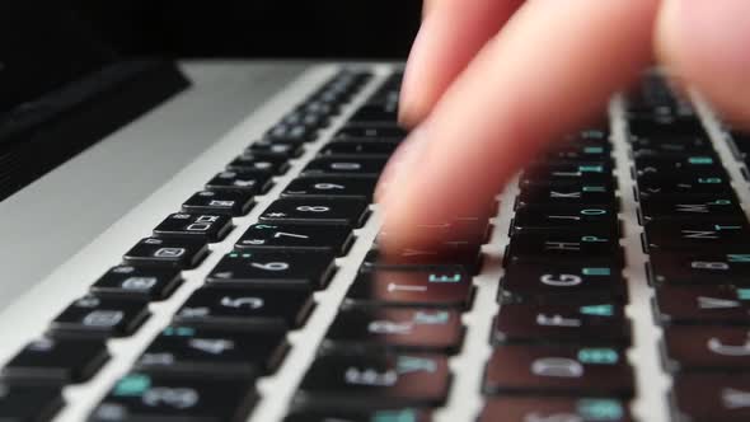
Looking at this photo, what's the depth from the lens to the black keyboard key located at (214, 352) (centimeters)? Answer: approx. 15.7 cm
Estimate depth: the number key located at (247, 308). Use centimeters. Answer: approx. 16.7 cm
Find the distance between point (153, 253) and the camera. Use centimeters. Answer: approx. 18.6 cm
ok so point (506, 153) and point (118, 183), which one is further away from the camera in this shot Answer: point (118, 183)
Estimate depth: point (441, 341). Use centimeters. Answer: approx. 15.7 cm
